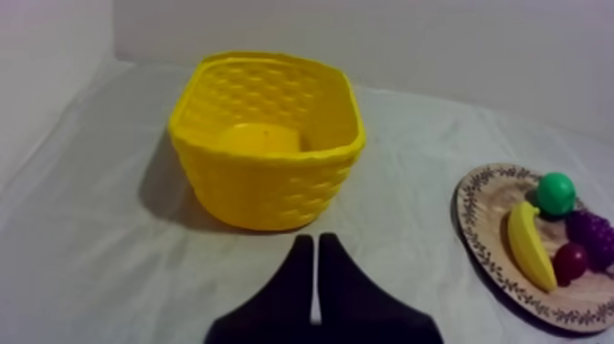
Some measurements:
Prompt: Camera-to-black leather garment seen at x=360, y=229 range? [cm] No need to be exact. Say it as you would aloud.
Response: not in view

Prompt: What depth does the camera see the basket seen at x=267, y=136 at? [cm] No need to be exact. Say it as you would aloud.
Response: fifty-one centimetres

